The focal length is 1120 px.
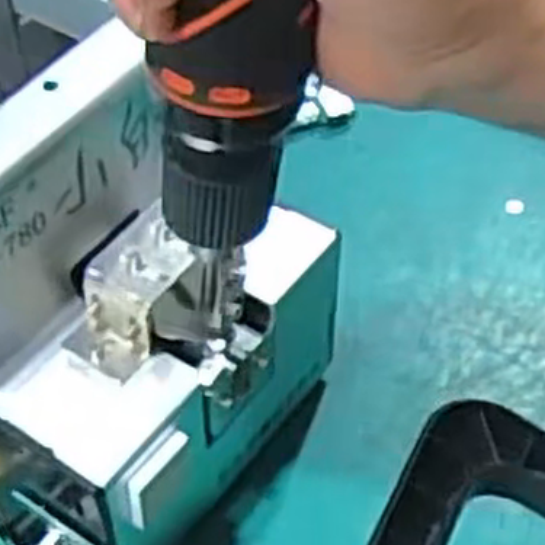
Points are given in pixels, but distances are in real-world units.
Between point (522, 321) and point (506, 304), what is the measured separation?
0.037 feet

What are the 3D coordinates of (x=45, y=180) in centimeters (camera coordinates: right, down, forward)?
(-6.5, -2.6, 32.1)

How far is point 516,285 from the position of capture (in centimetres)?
47.0

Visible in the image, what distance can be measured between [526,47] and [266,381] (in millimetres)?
172

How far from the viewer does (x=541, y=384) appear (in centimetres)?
43.5

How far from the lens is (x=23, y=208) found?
318mm

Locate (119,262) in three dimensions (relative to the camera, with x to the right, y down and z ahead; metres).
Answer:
(-0.046, -0.003, 0.339)

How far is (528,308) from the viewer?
1.514 ft

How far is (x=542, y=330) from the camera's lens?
1.488ft

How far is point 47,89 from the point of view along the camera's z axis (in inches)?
12.92

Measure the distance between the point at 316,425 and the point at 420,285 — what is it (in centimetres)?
8.3

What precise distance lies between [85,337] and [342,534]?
118mm

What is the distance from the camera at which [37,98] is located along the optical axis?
0.33 m

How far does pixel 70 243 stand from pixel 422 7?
0.597 feet

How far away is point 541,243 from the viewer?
0.49 metres

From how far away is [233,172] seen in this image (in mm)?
284

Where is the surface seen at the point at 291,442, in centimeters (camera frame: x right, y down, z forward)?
(0.7, 6.4, 42.4)
